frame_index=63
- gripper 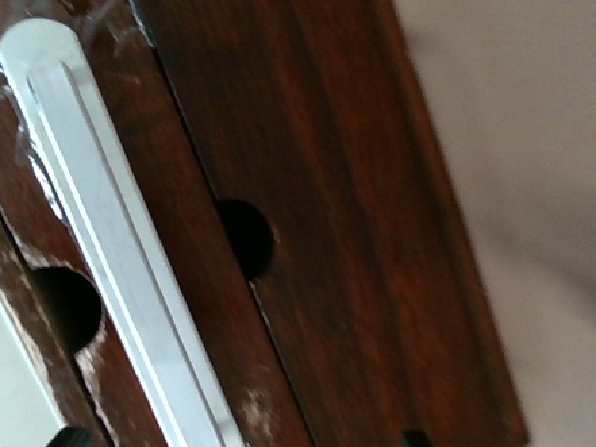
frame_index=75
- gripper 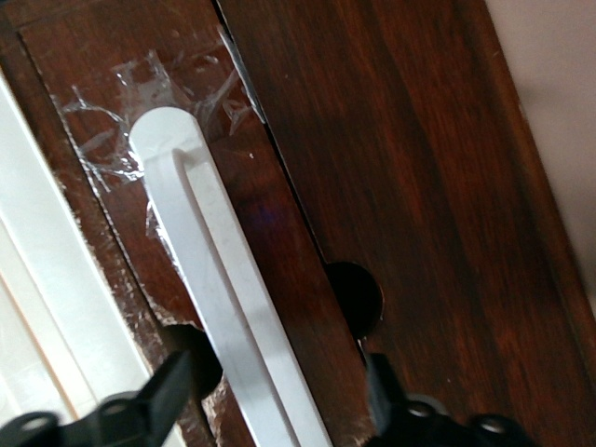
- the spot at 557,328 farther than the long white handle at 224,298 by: 0.042 meters
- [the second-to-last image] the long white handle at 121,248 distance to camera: 0.205 meters
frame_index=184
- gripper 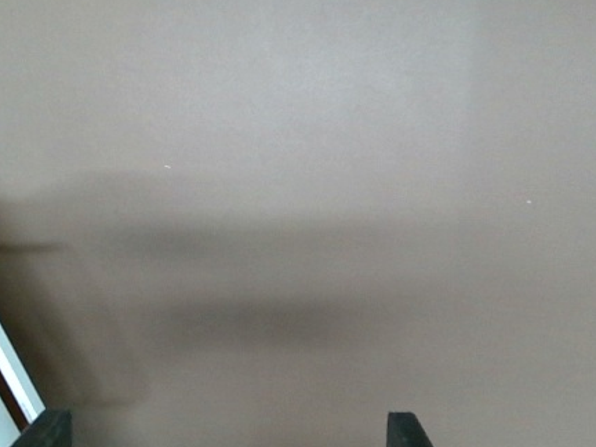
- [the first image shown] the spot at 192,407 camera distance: 0.220 meters
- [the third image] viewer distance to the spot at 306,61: 0.476 meters
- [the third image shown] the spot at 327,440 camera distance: 0.546 meters
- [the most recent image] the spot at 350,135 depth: 0.489 meters
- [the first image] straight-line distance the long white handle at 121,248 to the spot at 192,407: 0.074 meters
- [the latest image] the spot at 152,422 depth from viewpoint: 0.539 meters
